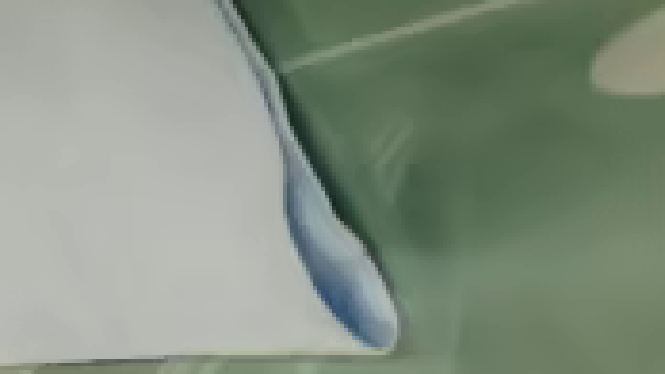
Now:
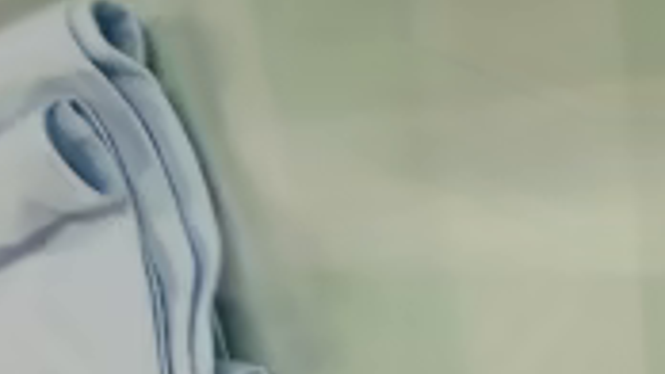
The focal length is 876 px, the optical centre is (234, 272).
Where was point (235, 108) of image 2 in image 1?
out of view
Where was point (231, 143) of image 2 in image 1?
out of view
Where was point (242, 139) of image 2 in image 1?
out of view
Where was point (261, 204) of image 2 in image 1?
out of view
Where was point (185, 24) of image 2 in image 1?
out of view
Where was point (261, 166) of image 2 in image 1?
out of view
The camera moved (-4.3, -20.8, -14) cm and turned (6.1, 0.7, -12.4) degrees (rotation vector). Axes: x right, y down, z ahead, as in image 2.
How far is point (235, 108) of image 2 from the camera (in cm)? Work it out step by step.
In image 1: out of view, so can't triangulate
Estimated depth ≈ 23.2 cm
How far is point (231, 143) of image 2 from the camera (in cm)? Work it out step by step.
In image 1: out of view, so can't triangulate
Estimated depth ≈ 23.8 cm
